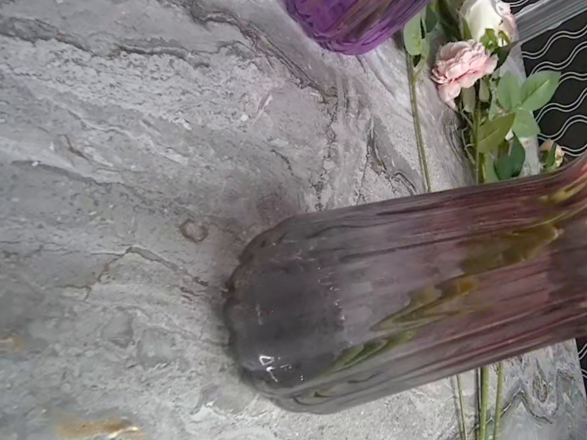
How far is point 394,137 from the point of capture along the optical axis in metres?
0.406

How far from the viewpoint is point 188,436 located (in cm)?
22.3

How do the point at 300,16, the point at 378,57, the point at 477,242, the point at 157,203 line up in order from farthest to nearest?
the point at 378,57, the point at 300,16, the point at 157,203, the point at 477,242

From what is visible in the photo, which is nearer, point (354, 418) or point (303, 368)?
point (303, 368)

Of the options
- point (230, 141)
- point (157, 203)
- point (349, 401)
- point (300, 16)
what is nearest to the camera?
point (349, 401)

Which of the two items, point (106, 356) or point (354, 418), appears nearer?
point (106, 356)

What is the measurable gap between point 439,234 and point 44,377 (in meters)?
0.155

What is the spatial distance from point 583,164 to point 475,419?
31.2cm

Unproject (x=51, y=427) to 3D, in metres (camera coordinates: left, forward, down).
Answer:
(0.084, 0.194, 0.072)

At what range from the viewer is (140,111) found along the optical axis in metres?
0.255

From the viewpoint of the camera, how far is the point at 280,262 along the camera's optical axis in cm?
22.5

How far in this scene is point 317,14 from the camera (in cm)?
34.2

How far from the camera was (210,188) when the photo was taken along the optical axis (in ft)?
0.880

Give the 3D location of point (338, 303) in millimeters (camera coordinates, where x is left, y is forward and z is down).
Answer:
(-20, 198, 34)

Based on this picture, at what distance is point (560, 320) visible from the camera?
0.141 metres

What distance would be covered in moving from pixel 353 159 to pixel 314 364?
0.616 feet

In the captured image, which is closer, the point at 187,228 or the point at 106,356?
the point at 106,356

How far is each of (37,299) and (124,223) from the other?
0.147 feet

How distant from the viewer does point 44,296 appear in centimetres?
20.7

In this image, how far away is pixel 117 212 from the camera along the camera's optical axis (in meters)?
0.233

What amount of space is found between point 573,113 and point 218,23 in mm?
687

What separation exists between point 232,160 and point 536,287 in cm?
18.7

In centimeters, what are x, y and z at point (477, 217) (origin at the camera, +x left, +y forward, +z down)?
(-7.0, 16.5, -0.1)
